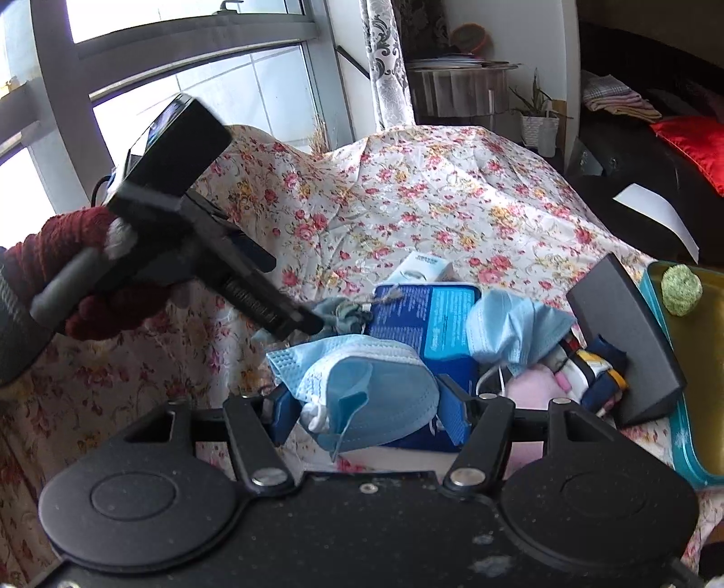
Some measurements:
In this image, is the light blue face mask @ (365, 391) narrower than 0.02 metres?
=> No
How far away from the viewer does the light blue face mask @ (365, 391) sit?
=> 11 centimetres
